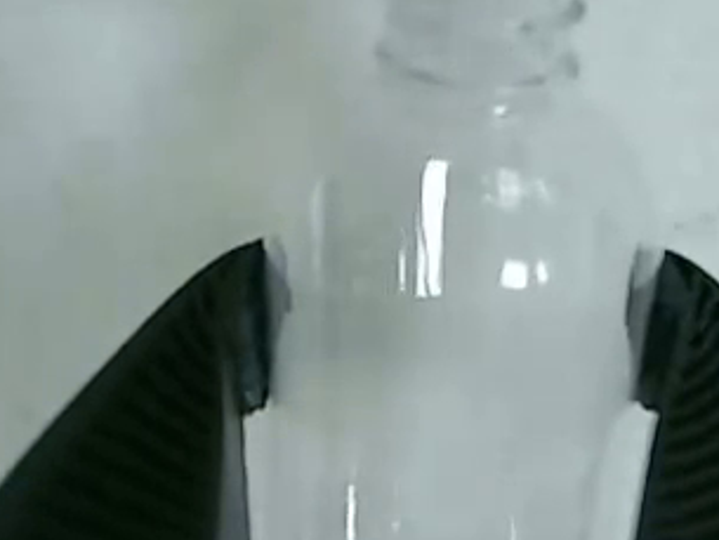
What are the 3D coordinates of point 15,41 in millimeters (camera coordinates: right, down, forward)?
(-52, -35, 167)

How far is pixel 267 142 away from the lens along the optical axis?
0.552 ft

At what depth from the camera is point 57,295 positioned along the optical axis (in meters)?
0.186

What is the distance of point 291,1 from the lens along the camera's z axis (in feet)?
0.517

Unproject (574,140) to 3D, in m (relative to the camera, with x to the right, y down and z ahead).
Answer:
(0.033, -0.020, 0.160)

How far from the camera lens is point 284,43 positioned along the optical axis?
0.161 m

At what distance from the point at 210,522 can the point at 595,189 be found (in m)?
0.088

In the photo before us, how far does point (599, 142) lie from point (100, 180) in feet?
0.263

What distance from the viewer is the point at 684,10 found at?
0.499ft

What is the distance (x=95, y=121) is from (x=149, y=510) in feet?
0.298

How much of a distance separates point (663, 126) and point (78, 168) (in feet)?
0.306

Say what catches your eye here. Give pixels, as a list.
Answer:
- clear bottle (453, 317)

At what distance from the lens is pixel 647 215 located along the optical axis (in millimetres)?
166

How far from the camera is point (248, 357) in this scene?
0.405ft

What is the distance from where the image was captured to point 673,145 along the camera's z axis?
0.531 ft
